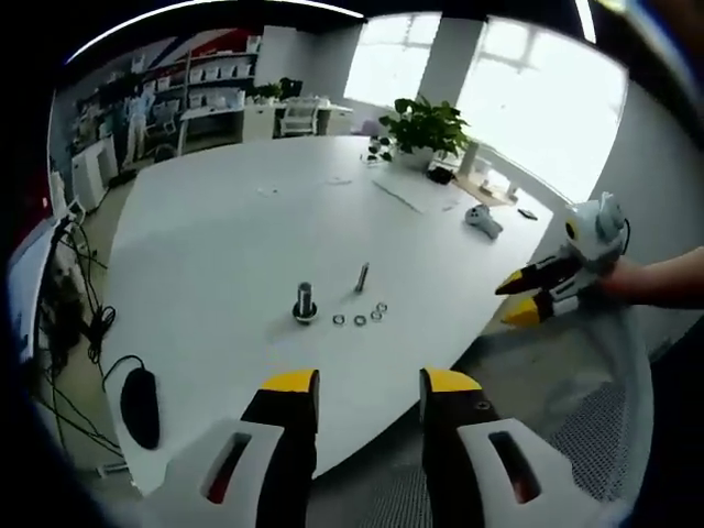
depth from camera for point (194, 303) 1.0 ft
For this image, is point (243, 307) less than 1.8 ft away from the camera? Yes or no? yes
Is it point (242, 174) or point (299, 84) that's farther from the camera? point (299, 84)
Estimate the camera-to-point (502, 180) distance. 4.8 ft
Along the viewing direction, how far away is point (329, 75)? 11.8 ft
